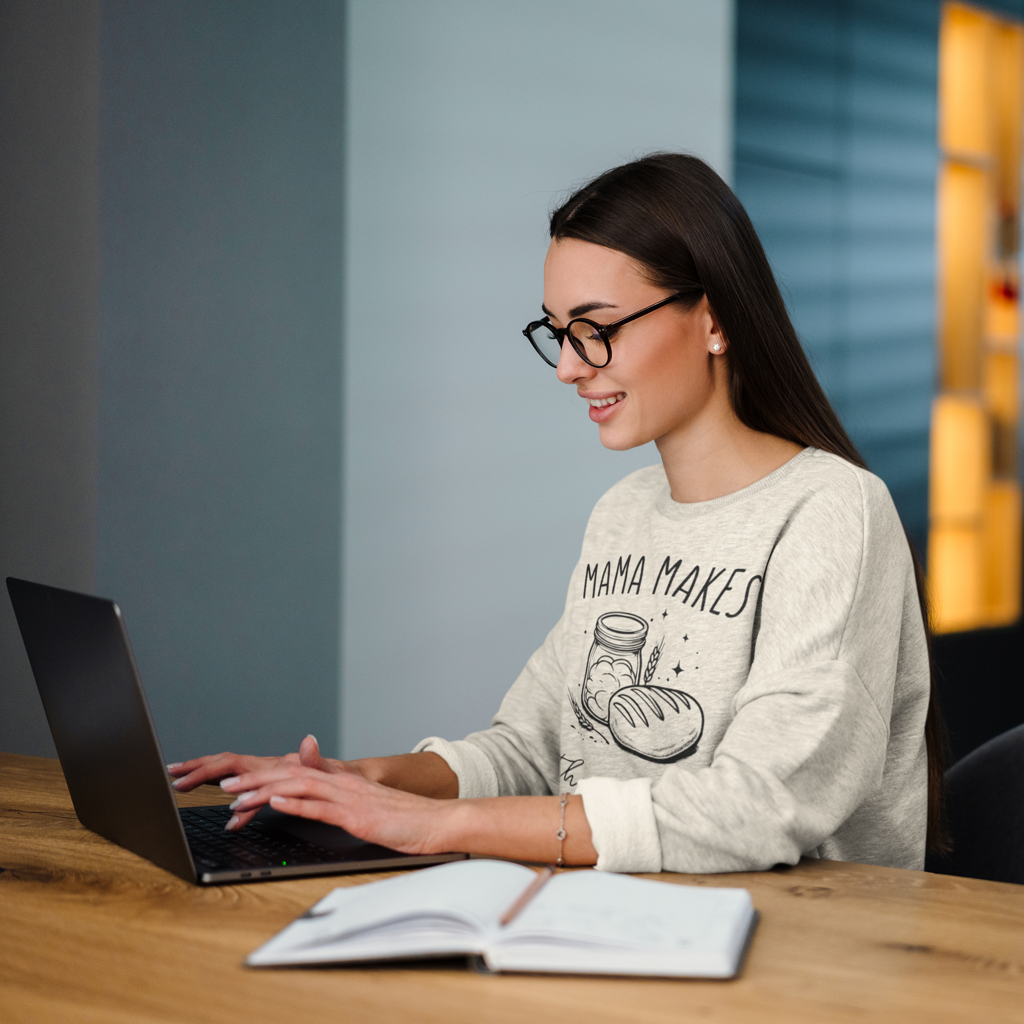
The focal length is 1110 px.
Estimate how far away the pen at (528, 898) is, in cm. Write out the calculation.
Edge pixels: (553, 867), (501, 925)
Actual size across the view ≈ 5.9 cm
Apparent size = √((553 − 501)² + (925 − 867)²) = 78 px
Depth = focal length × actual size ÷ apparent size = 1110 × 5.9 ÷ 78 = 84.0 cm
